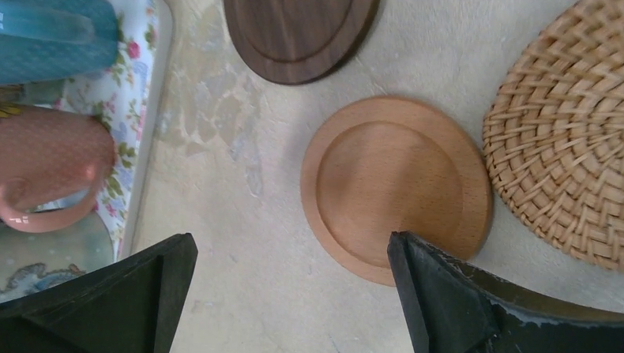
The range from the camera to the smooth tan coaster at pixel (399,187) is 6.1 in.
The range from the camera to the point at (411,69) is 5.8 in.
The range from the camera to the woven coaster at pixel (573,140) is 4.6 in.
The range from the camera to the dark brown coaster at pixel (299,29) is 6.5 in.
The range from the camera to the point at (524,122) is 4.9 in.
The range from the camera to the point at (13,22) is 6.2 in.
